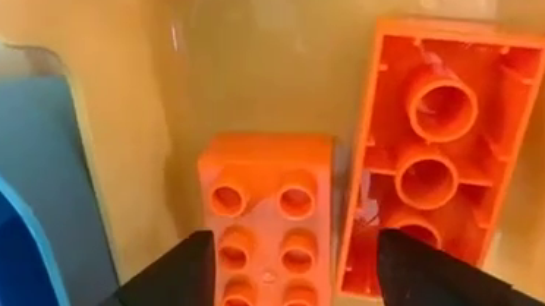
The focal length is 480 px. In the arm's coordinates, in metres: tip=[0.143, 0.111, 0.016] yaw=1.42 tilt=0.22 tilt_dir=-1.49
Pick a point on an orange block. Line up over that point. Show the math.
Orange block: at (270, 248)
Where the gripper would land: (303, 248)
Gap right in the picture ≈ -0.008 m
Gap up in the picture ≈ -0.002 m
Picture right, in the arm's axes = (cos(yaw), sin(yaw)) = (cos(1.42), sin(1.42)) = (0.150, 0.989)
Picture up, in the arm's axes = (-sin(yaw), cos(yaw)) = (-0.989, 0.150)
Move = gap right · picture right + gap up · picture up = -0.008 · (0.150, 0.989) + (-0.002) · (-0.989, 0.150) = (0.001, -0.008) m
New position = tip + move = (0.143, 0.111) + (0.001, -0.008) = (0.144, 0.103) m
Distance to move = √(0.001² + (-0.008)²) = 0.008 m
Lined up before the move (within 0.02 m)? 0.008 < 0.02, so yes
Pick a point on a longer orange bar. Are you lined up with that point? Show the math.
Longer orange bar: at (444, 151)
Where the gripper would land: (303, 248)
Gap right in the picture ≈ 0.029 m
Gap up in the picture ≈ 0.023 m
Picture right, in the arm's axes = (cos(yaw), sin(yaw)) = (cos(1.42), sin(1.42)) = (0.150, 0.989)
Picture up, in the arm's axes = (-sin(yaw), cos(yaw)) = (-0.989, 0.150)
Move = gap right · picture right + gap up · picture up = 0.029 · (0.150, 0.989) + 0.023 · (-0.989, 0.150) = (-0.018, 0.032) m
New position = tip + move = (0.143, 0.111) + (-0.018, 0.032) = (0.125, 0.143) m
Distance to move = √((-0.018)² + 0.032²) = 0.037 m
Lined up (within 0.02 m)? 0.037 ≥ 0.02, so no
